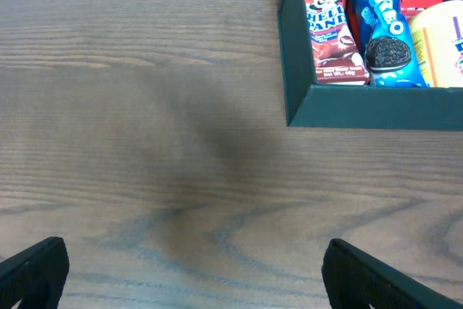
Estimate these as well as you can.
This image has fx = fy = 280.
TCP lateral offset to the Hello Panda box @ (340, 68):
Right: 15.1 cm
in-plane offset from the tool axis to the blue Oreo pack:
Right: 19.1 cm, up: 6.2 cm
the Hello Panda box @ (340, 68) up/down offset (gripper frame):
Up: 2.6 cm
fingertip plane to the blue Oreo pack:
23.1 cm
